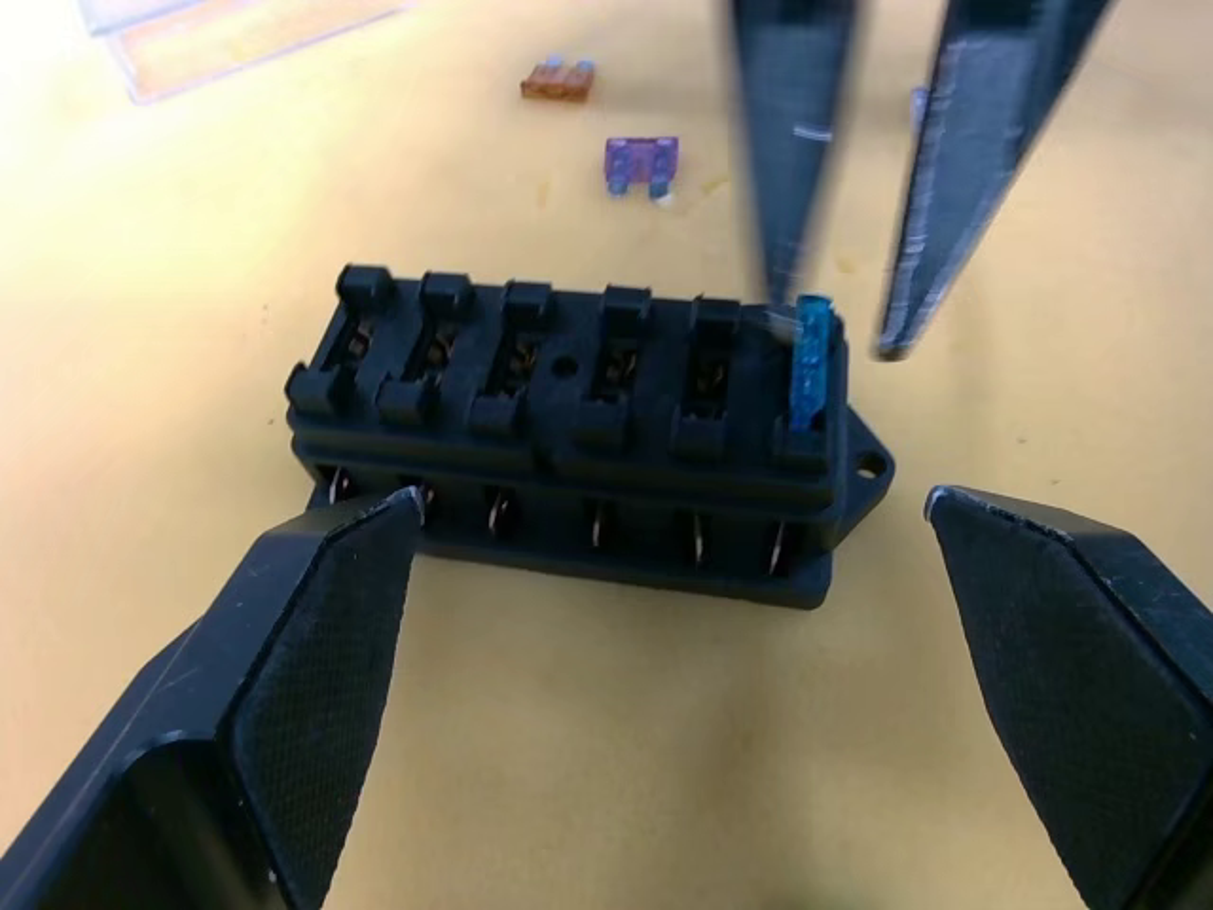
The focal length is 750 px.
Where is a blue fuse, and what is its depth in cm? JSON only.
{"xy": [810, 366], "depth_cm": 11.0}
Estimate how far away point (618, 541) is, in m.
0.13
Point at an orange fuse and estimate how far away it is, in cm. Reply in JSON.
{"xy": [554, 80], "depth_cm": 21.4}
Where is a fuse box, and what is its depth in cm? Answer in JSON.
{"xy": [569, 446], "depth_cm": 11.8}
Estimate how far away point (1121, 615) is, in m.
0.07
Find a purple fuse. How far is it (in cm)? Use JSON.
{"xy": [641, 163], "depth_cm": 18.7}
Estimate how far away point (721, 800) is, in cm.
11.3
